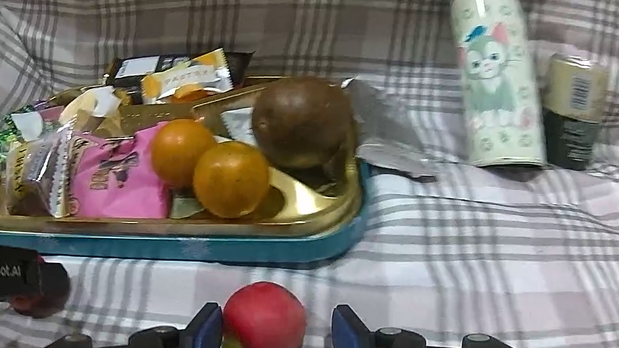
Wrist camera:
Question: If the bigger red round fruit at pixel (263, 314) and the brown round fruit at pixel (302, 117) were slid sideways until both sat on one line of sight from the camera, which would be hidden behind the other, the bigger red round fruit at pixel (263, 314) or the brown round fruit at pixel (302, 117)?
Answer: the brown round fruit

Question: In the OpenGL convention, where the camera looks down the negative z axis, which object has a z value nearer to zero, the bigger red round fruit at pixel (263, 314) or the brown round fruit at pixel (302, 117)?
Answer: the bigger red round fruit

